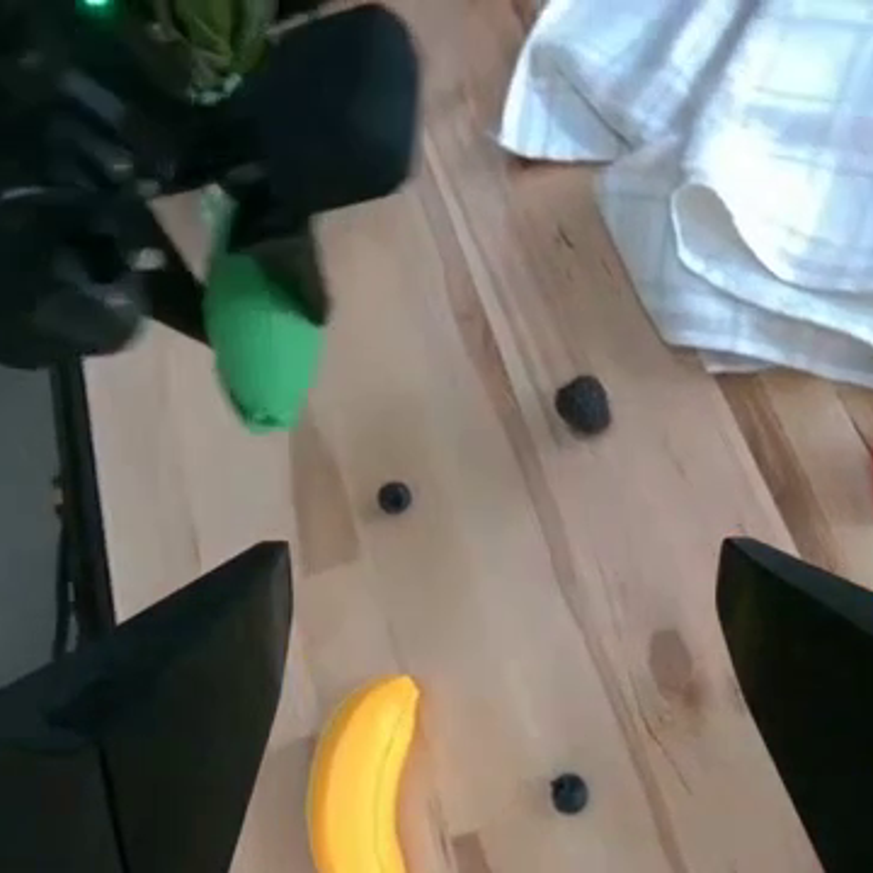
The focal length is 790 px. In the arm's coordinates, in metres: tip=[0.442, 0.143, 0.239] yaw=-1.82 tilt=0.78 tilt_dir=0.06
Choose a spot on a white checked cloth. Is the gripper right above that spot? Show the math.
White checked cloth: pixel (857, 144)
Spot straight below the gripper: (633, 685)
Offset right in the image ≈ 0.122 m
Offset up in the image ≈ 0.231 m
Image right, in the arm's axes = (cos(yaw), sin(yaw)) = (cos(-1.82), sin(-1.82)) = (-0.247, -0.969)
Image up, in the arm's axes = (-sin(yaw), cos(yaw)) = (0.969, -0.247)
Move = offset right × image right + offset up × image up = 0.122 × (-0.247, -0.969) + 0.231 × (0.969, -0.247) = (0.194, -0.175) m
New position = tip + move = (0.442, 0.143) + (0.194, -0.175) = (0.636, -0.032) m
Distance to move = √(0.194² + (-0.175)²) = 0.261 m
Lined up (within 0.02 m)? 0.261 ≥ 0.02, so no
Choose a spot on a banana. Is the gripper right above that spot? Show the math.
Banana: pixel (367, 738)
Spot straight below the gripper: (633, 685)
Offset right in the image ≈ -0.105 m
Offset up in the image ≈ -0.021 m
Image right, in the arm's axes = (cos(yaw), sin(yaw)) = (cos(-1.82), sin(-1.82)) = (-0.247, -0.969)
Image up, in the arm's axes = (-sin(yaw), cos(yaw)) = (0.969, -0.247)
Move = offset right × image right + offset up × image up = -0.105 × (-0.247, -0.969) + (-0.021) × (0.969, -0.247) = (0.006, 0.107) m
New position = tip + move = (0.442, 0.143) + (0.006, 0.107) = (0.448, 0.250) m
Distance to move = √(0.006² + 0.107²) = 0.107 m
Lined up (within 0.02 m)? 0.107 ≥ 0.02, so no
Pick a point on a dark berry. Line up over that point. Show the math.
Dark berry: pixel (583, 396)
Spot straight below the gripper: (633, 685)
Offset right in the image ≈ -0.010 m
Offset up in the image ≈ 0.123 m
Image right, in the arm's axes = (cos(yaw), sin(yaw)) = (cos(-1.82), sin(-1.82)) = (-0.247, -0.969)
Image up, in the arm's axes = (-sin(yaw), cos(yaw)) = (0.969, -0.247)
Move = offset right × image right + offset up × image up = -0.010 × (-0.247, -0.969) + 0.123 × (0.969, -0.247) = (0.122, -0.021) m
New position = tip + move = (0.442, 0.143) + (0.122, -0.021) = (0.564, 0.122) m
Distance to move = √(0.122² + (-0.021)²) = 0.124 m
Lined up already (within 0.02 m)? 0.124 ≥ 0.02, so no
